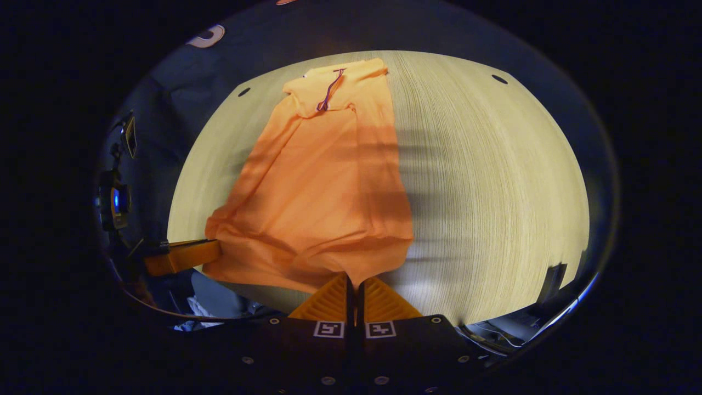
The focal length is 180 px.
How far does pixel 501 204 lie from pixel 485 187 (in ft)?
0.116

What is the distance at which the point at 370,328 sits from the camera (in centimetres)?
6.4

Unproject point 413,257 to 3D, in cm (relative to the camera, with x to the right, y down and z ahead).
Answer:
(6.7, 6.9, 17.6)

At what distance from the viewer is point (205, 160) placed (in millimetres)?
331

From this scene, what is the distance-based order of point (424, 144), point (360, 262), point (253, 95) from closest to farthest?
point (360, 262)
point (424, 144)
point (253, 95)

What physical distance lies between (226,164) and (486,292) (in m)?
0.505

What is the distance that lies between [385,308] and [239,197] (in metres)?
0.253

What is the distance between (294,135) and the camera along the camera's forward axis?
10.27 inches

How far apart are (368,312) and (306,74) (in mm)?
528

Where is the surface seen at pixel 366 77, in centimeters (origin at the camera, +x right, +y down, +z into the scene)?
(2.9, -29.3, 27.6)

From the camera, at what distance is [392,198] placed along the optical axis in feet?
0.636

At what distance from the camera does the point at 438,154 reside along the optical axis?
206 millimetres

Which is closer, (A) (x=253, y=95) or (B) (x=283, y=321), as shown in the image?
(B) (x=283, y=321)

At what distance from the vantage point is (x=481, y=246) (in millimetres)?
158

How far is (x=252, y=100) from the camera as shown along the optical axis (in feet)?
1.212

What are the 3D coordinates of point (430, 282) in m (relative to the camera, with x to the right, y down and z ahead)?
(0.086, 0.101, 0.162)

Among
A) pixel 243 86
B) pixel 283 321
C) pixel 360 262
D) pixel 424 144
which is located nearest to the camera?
pixel 283 321

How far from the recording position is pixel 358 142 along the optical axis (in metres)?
0.227

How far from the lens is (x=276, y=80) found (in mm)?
386

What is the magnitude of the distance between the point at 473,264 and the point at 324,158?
24.1cm

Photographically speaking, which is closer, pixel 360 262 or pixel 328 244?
pixel 360 262

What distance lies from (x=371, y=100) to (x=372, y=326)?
32.8 centimetres

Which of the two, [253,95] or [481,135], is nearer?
[481,135]
